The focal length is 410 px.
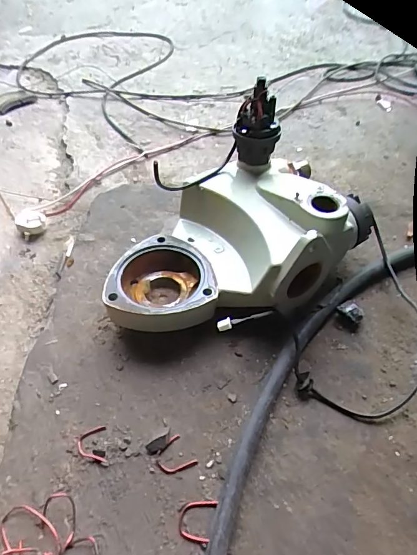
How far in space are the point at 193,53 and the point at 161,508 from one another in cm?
63.6

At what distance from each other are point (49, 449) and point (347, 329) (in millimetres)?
228

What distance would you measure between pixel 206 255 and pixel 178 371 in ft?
0.302

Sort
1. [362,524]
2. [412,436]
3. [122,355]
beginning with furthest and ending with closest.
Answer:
[122,355], [412,436], [362,524]

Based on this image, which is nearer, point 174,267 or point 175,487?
point 175,487

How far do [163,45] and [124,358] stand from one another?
0.545 metres

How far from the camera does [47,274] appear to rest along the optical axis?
1.349 feet

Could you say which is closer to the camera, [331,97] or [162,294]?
[162,294]

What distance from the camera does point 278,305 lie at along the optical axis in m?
0.292

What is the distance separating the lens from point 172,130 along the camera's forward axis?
538mm

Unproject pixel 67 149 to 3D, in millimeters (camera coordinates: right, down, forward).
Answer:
(-175, -158, 511)

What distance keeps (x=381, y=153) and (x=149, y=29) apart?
16.97 inches

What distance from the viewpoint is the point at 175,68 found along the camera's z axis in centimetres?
61.6

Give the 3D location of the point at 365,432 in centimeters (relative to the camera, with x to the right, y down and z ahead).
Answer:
(10.4, 10.3, 27.4)

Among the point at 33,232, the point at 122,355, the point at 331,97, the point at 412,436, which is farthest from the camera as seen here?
the point at 331,97

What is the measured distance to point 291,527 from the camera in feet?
0.802

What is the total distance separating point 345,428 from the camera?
0.277 meters

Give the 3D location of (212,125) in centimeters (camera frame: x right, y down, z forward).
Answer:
(0.5, -19.8, 54.0)

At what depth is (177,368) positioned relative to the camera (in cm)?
30.2

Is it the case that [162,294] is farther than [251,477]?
Yes

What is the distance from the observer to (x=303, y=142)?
52.6 cm

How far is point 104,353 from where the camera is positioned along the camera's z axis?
30.9cm

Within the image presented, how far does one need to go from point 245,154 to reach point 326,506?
25.7 centimetres
